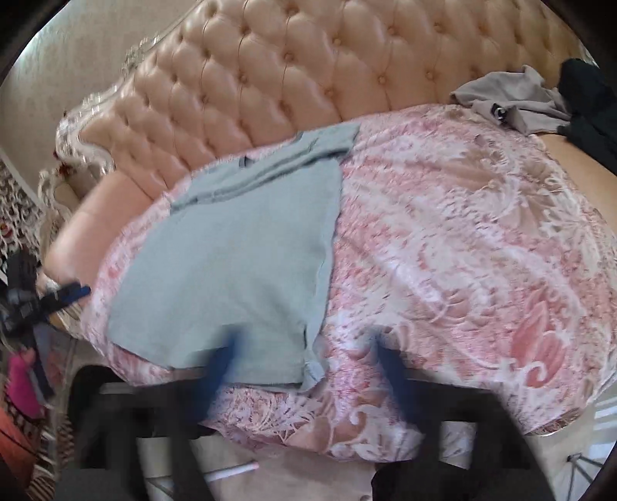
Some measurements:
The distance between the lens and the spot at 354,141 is 31.9 cm.
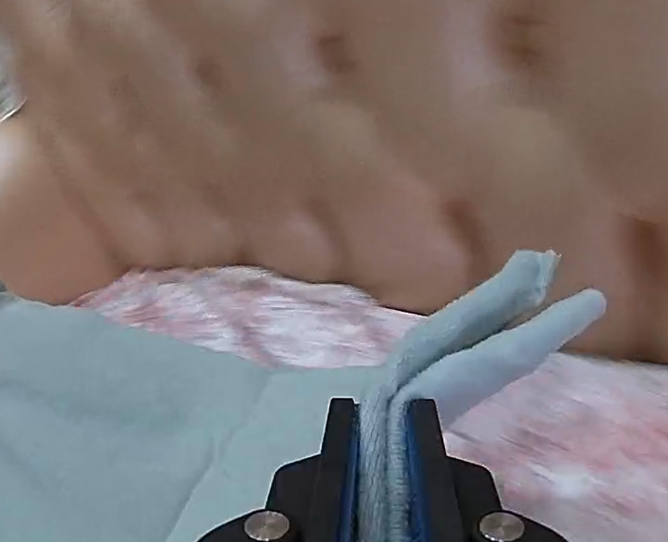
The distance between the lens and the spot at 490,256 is 38.0 cm.
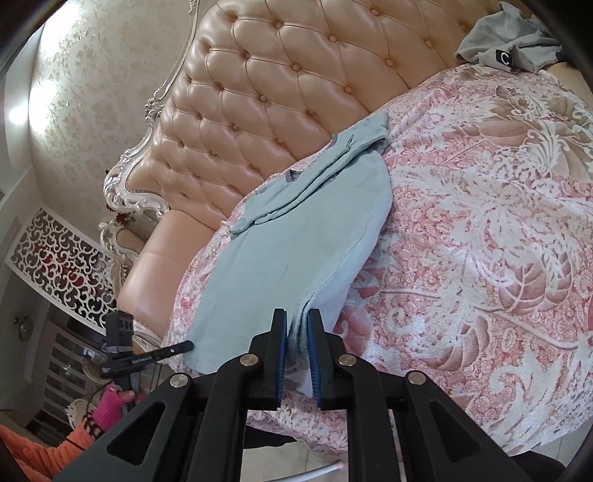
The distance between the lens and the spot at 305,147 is 60.9 cm.
